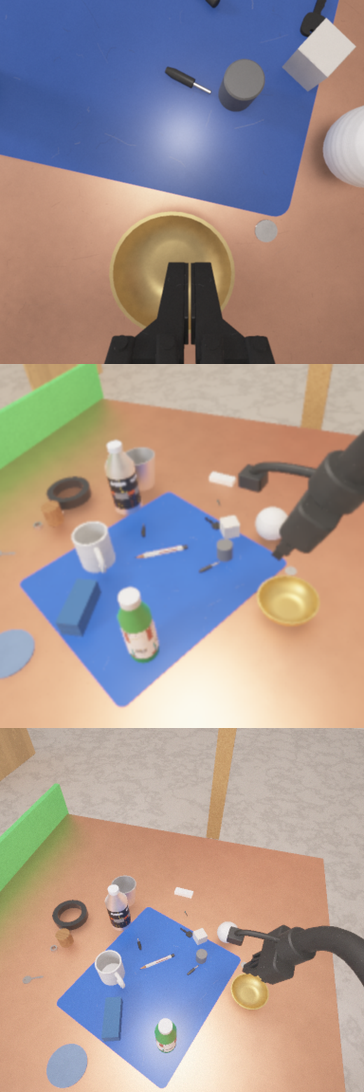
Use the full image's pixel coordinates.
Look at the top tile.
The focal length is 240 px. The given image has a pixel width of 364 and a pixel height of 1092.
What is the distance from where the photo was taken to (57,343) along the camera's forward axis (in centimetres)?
23.4

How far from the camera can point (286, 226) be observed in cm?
22.7

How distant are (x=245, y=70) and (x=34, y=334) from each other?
30.2 centimetres

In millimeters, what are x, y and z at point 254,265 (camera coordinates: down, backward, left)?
(80, -229, -70)

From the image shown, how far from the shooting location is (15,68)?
227mm

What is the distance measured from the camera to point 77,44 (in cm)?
22.5

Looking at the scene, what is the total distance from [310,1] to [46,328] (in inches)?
15.46

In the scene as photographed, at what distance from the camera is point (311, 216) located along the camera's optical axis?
227 millimetres

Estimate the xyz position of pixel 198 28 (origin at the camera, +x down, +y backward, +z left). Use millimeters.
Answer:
(-141, -223, -16)

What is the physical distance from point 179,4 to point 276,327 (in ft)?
1.036

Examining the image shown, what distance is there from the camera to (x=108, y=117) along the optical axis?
0.741ft

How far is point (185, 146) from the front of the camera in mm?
225

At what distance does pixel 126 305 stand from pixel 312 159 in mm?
212

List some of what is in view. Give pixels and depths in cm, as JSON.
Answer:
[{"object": "coin", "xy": [266, 230], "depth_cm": 22.6}, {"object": "bowl", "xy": [152, 256], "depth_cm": 22.6}, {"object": "cube", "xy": [319, 55], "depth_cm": 18.9}, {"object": "plug", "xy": [185, 79], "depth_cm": 21.5}, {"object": "cylinder", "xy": [241, 85], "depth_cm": 18.8}, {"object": "key", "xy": [313, 18], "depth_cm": 21.7}]

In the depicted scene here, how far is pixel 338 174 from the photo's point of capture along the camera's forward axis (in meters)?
0.193
